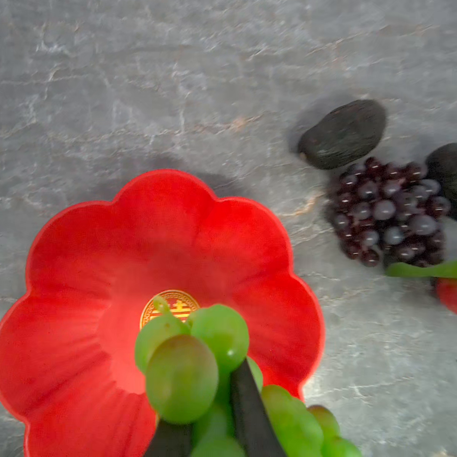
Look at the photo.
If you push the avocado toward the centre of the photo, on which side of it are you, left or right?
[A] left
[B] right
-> B
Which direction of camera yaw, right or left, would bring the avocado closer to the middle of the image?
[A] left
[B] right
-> B
